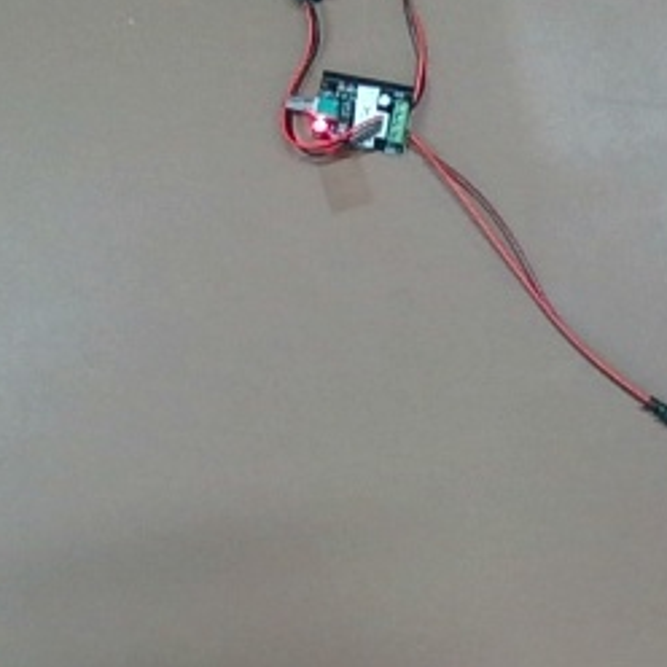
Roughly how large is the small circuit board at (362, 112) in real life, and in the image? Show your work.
Actual size ≈ 5.2 cm
Edges: (313, 103), (411, 122)
Apparent size = √((411 − 313)² + (122 − 103)²) = 100 px
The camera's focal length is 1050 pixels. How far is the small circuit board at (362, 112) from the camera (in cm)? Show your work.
Depth = focal length × actual size ÷ apparent size = 1050 × 5.2 ÷ 100 = 54.6 cm
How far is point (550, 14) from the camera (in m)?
0.539
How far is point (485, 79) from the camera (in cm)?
54.5
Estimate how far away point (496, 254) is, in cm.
55.9
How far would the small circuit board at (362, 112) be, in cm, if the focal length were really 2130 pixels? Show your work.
Depth = focal length × actual size ÷ apparent size = 2130 × 5.2 ÷ 100 = 110.8 cm
